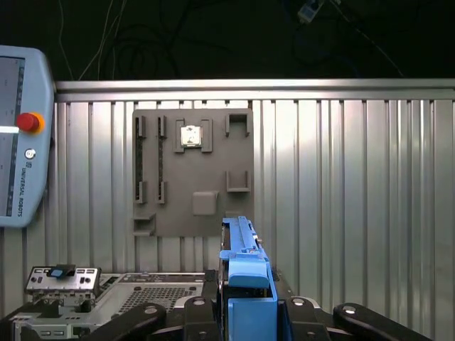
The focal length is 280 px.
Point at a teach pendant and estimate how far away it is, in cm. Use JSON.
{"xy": [18, 136], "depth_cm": 45.5}
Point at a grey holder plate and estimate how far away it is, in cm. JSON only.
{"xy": [193, 174], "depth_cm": 47.9}
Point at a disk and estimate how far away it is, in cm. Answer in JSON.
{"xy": [243, 265], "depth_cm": 13.1}
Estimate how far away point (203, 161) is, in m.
0.48
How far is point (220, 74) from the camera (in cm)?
133.1
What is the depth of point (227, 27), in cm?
132.6
